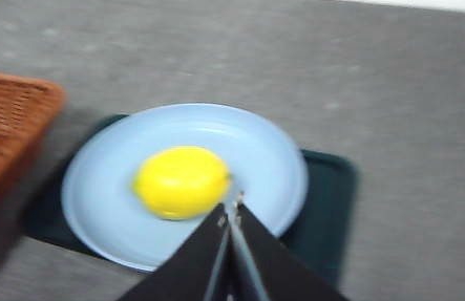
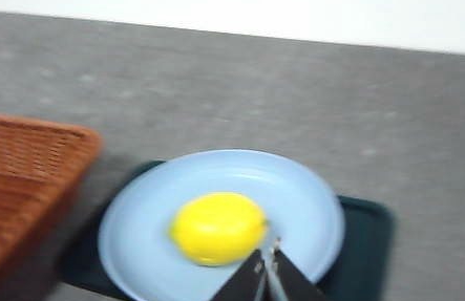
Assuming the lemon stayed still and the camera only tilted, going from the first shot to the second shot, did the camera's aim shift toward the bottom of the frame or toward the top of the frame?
toward the top of the frame
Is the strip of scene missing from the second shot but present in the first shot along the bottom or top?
bottom
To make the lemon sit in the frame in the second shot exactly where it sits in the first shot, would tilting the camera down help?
yes
